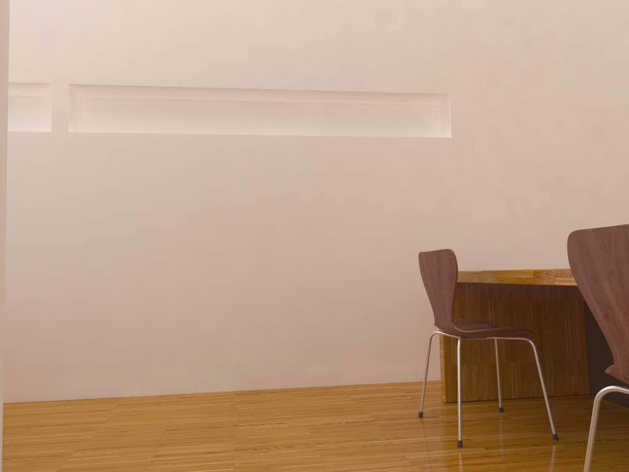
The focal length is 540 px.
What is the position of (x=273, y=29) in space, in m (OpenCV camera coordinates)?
(-0.23, -1.16, 3.06)

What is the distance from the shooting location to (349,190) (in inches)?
120

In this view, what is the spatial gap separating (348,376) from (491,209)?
4.14 feet

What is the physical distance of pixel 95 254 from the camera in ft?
9.31

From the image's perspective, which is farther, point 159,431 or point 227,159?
point 227,159

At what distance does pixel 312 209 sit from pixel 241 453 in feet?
4.83

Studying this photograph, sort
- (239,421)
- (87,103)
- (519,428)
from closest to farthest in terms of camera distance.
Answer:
(519,428)
(239,421)
(87,103)

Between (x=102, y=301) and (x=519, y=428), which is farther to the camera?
(x=102, y=301)

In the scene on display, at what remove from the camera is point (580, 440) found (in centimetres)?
193

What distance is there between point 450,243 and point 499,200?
40cm

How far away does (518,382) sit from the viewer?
8.44 feet

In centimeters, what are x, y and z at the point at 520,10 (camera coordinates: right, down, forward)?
(124, -136, 329)

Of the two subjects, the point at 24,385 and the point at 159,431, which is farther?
the point at 24,385

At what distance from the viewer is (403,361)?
119 inches

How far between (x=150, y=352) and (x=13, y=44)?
177 cm

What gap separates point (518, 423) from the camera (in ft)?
7.09

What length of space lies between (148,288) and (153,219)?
1.21ft

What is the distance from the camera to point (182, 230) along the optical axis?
2.91 meters

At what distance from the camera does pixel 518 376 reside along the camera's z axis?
8.45ft

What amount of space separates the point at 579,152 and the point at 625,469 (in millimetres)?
2129

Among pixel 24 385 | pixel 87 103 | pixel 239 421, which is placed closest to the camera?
pixel 239 421

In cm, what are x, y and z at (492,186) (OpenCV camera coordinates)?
(104, -29, 318)

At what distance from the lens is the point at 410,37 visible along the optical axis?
3.17 meters
